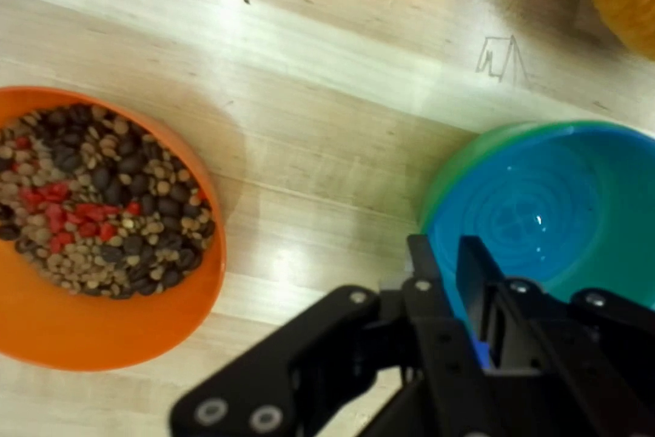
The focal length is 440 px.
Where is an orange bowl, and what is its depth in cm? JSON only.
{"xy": [100, 334], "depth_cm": 20.4}
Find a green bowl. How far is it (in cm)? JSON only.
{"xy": [572, 200], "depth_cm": 22.9}
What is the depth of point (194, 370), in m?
0.255
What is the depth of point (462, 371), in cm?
8.6
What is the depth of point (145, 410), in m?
0.263
